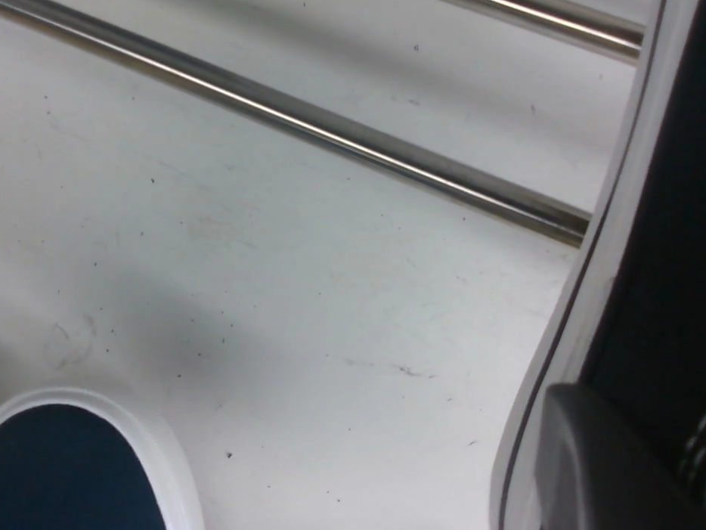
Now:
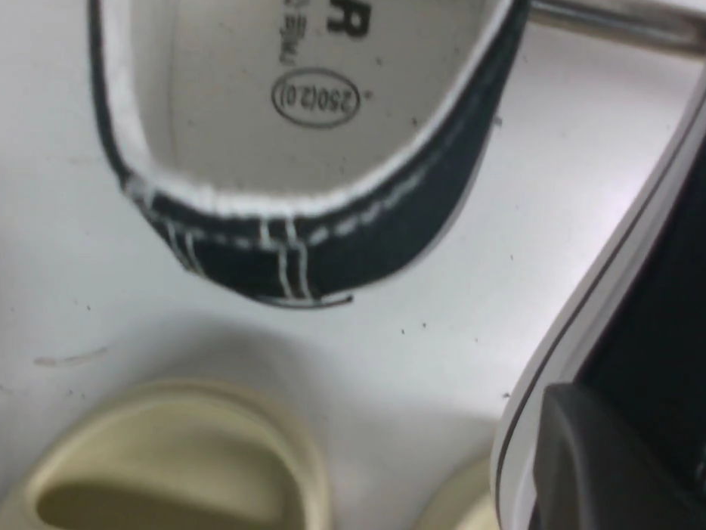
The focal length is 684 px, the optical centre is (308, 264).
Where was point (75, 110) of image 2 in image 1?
[366, 321]
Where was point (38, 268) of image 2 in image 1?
[306, 456]
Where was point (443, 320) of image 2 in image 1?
out of view
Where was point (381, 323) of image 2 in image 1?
out of view
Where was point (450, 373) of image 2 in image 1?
out of view
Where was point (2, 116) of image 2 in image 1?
[300, 313]
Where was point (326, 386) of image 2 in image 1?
out of view
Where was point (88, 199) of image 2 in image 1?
[363, 401]
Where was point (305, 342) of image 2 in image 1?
out of view
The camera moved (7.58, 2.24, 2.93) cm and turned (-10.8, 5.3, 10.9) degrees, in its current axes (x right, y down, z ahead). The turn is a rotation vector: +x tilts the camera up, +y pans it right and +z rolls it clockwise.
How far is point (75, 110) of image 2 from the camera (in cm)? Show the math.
In image 1: (366, 321)
Lens distortion: small
Corrected for the turn = (366, 321) rotated by (10.8, -5.3, -10.9) degrees = (300, 186)
Parallax in x = 300 - 75 = 225 px
Pixels from centre = 300 - 308 = -8 px
Depth = (focal length · move right - pixels from centre · move ahead) / parallax = (684 · 7.58 - (-8) · 2.93) / 225 = (5184.72 - (-23.44)) / 225 = 5208.16 / 225 = 23.1 cm
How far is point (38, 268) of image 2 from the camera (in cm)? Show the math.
In image 1: (306, 456)
Lens distortion: small
Corrected for the turn = (306, 456) rotated by (10.8, -5.3, -10.9) degrees = (267, 326)
Parallax in x = 267 - 38 = 229 px
Pixels from centre = 267 - 308 = -41 px
Depth = (focal length · move right - pixels from centre · move ahead) / parallax = (684 · 7.58 - (-41) · 2.93) / 229 = (5184.72 - (-120.13)) / 229 = 5304.85 / 229 = 23.2 cm
